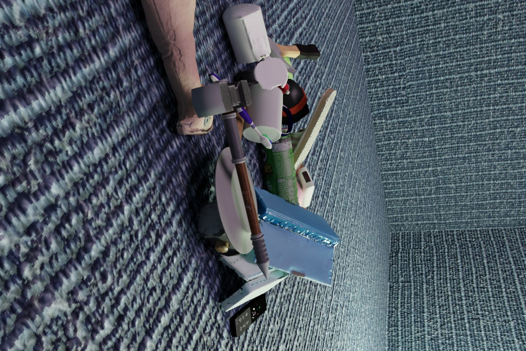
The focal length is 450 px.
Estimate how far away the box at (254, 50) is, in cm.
87.7
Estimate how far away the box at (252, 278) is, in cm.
84.3
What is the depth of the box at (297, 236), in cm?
90.3
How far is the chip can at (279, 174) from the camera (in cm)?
100.7
